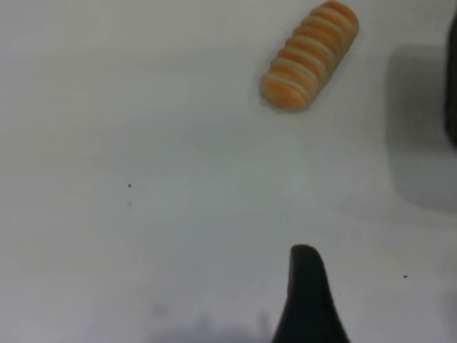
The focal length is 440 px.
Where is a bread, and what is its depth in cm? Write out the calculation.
Location: (302, 68)
Edges: (288, 40), (332, 72)
Size in the image = √((332 − 288)² + (72 − 40)²) = 54 px
Actual size ≈ 6.2 cm
Depth = focal length × actual size / size in the image = 440 × 6.2 / 54 = 50.5 cm
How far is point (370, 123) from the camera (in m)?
0.496
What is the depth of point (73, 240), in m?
0.449
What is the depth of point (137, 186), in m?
0.469
